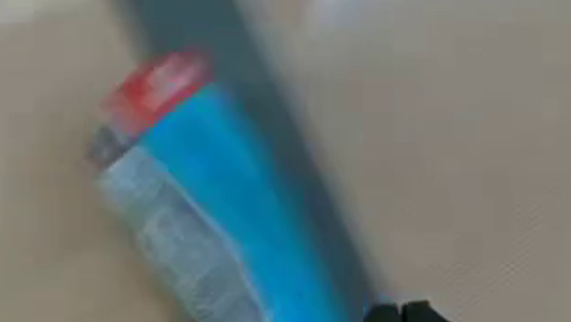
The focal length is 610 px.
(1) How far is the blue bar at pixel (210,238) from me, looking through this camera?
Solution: 13 cm
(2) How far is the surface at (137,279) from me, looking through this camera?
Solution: 15 cm
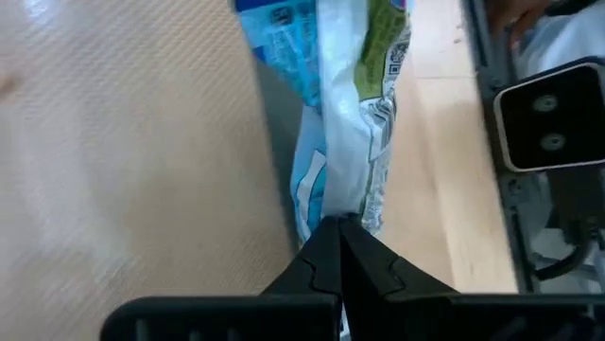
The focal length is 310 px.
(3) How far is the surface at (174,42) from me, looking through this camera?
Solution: 11 cm
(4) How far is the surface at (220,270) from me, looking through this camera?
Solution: 12 cm
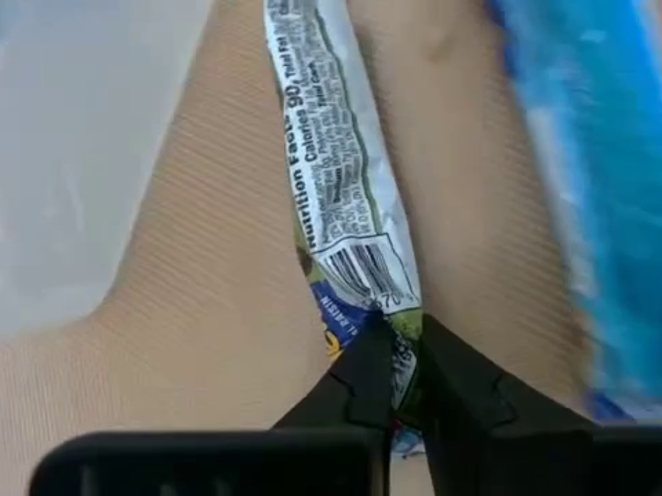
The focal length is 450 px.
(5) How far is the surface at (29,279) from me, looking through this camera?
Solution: 17 cm
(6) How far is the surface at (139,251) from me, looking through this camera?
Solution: 16 cm
